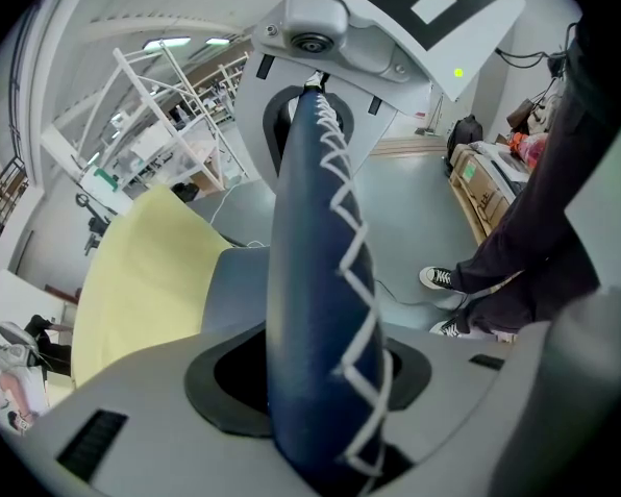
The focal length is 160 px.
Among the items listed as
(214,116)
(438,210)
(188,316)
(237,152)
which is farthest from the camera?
(214,116)

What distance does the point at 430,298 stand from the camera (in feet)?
2.189

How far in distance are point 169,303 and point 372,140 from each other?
1.910 feet

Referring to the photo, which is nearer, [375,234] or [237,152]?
[375,234]

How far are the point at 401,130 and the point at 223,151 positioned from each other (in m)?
3.341

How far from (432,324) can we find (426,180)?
0.979 meters

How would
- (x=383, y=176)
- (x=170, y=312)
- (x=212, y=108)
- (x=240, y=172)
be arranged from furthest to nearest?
(x=212, y=108) → (x=240, y=172) → (x=383, y=176) → (x=170, y=312)

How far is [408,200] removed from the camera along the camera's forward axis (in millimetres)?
932

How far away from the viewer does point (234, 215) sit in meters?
1.293

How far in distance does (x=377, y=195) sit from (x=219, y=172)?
164.2 cm

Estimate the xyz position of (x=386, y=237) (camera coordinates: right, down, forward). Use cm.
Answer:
(43.8, -6.4, 86.5)

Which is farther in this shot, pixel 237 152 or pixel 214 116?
pixel 214 116

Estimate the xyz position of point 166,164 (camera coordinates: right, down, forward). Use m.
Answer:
(-1.445, -0.830, 1.102)

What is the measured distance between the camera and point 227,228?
1.243 meters

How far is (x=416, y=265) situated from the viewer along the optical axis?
75.4 centimetres

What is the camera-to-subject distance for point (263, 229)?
1135 mm

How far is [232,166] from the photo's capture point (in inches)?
77.58

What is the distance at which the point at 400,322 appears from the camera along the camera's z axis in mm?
659

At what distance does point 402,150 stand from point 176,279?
6.235ft

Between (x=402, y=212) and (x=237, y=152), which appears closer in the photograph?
(x=402, y=212)

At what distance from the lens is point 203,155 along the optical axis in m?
1.279

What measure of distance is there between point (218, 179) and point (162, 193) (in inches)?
54.63

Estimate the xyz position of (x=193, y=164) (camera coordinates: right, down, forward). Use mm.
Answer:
(-1180, -840, 1230)
